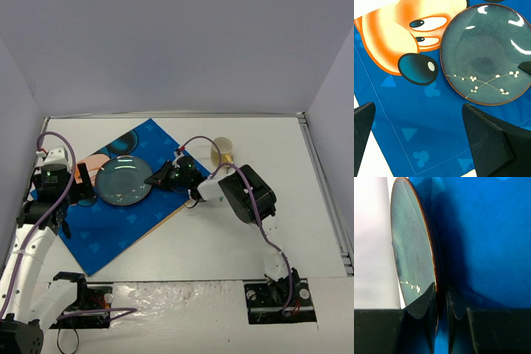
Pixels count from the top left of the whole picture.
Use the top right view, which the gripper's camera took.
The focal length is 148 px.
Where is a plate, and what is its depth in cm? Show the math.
Position in the image: (488, 52)
Opposite edges: (474, 101), (503, 5)
Apparent size = √((503 - 474)² + (101 - 5)²) = 100 px
Physical size ≈ 21.4 cm
Depth = focal length × physical size / apparent size = 148 × 21.4 / 100 = 31.7 cm
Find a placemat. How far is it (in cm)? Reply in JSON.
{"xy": [418, 128], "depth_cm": 31.7}
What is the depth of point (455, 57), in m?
0.315
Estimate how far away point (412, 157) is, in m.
0.314
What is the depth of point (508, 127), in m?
0.084
